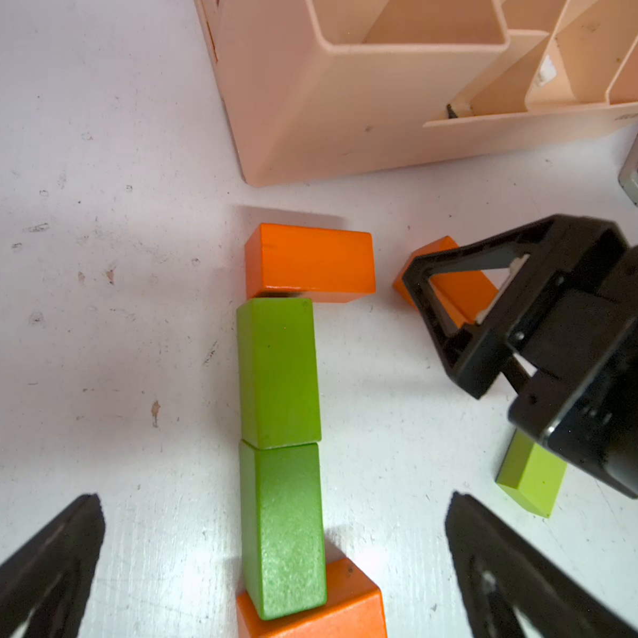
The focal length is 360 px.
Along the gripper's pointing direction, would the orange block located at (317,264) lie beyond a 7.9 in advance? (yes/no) No
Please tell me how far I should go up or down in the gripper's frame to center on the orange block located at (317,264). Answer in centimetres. In the gripper's frame, the vertical correction needed to align with the orange block located at (317,264) is 3.2 cm up.
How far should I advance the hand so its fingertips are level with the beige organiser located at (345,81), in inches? The beige organiser located at (345,81) is 3.1 in ahead.
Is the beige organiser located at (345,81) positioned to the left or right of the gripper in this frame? Hmm, right.
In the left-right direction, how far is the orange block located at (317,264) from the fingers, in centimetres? Best guess: 2.2 cm right.
